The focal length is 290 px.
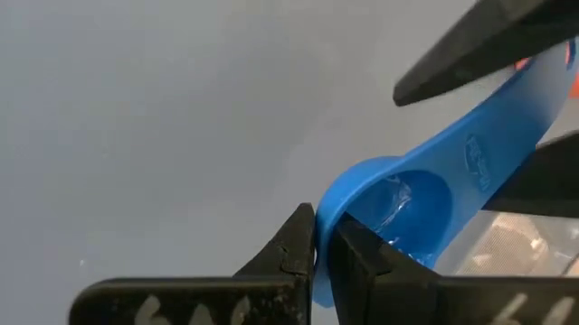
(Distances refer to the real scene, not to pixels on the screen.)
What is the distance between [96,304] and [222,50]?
0.166m

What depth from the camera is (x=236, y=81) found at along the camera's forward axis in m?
0.182

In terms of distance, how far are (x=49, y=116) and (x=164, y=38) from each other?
0.240 ft

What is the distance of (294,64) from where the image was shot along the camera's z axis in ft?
0.632

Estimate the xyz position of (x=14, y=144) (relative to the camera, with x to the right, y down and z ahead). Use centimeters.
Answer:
(-14.4, -1.1, 15.0)

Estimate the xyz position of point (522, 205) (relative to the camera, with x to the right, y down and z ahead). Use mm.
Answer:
(80, 14, 101)

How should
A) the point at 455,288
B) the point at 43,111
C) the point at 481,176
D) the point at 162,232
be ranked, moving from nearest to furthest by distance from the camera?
1. the point at 455,288
2. the point at 481,176
3. the point at 43,111
4. the point at 162,232

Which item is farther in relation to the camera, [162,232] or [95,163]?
[162,232]

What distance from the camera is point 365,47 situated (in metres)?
0.208

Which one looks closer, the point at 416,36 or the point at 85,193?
the point at 85,193

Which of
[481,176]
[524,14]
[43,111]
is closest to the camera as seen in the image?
[524,14]

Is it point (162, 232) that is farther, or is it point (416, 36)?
point (416, 36)

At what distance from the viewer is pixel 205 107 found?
179 mm

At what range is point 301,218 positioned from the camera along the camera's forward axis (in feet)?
0.295

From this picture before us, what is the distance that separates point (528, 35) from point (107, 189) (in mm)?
197

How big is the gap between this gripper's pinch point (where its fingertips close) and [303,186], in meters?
0.103

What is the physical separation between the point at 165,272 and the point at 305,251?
0.157m

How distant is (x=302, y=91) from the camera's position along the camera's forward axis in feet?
0.651

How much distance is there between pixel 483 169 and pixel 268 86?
132 mm

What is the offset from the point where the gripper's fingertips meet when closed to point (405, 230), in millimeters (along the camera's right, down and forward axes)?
(33, 6, 1)

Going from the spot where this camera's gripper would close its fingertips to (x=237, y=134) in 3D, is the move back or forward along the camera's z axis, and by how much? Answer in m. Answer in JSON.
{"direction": "forward", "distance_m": 0.080}

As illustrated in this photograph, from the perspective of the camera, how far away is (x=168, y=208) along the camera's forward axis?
183 mm

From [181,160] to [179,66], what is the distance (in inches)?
2.19

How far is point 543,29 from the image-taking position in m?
0.067

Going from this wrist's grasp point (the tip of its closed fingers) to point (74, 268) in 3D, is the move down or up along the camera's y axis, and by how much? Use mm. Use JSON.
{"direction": "down", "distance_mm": 42}

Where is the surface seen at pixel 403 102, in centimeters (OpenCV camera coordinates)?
(3.6, -2.1, 9.5)

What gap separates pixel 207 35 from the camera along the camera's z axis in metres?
0.171
